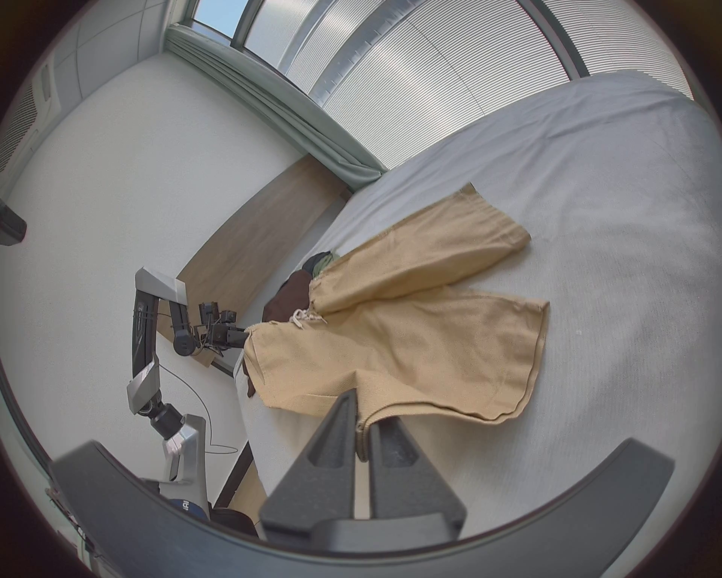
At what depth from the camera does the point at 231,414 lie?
32.27 inches

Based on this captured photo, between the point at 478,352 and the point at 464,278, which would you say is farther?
the point at 464,278

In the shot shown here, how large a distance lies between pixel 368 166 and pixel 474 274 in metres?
1.280

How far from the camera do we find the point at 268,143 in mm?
1094

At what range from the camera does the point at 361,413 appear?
0.231 feet

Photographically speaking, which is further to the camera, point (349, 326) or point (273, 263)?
point (273, 263)

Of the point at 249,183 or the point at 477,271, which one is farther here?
the point at 249,183

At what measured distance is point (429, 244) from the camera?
0.944 feet

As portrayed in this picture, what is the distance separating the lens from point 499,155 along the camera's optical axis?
33.3 centimetres

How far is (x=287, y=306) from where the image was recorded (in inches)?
22.92

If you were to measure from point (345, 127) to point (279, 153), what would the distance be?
48.8 centimetres

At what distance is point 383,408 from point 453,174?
560 mm

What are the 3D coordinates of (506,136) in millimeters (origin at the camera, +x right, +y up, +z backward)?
(399, 415, -362)

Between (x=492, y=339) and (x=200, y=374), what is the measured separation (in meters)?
1.177

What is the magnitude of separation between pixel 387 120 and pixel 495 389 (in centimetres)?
137.0

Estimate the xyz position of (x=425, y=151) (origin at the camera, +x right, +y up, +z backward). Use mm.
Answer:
(345, 720, -858)

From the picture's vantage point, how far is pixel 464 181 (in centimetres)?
37.2

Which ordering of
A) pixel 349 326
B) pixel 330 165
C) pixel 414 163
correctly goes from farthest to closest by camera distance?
pixel 330 165
pixel 414 163
pixel 349 326

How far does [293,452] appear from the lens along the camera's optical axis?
235mm

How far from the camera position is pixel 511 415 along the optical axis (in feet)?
0.339

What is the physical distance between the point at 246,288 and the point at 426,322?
0.995m

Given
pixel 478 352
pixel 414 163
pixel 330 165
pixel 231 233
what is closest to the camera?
pixel 478 352

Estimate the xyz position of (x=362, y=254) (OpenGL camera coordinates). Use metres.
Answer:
(0.007, 0.082, -0.452)
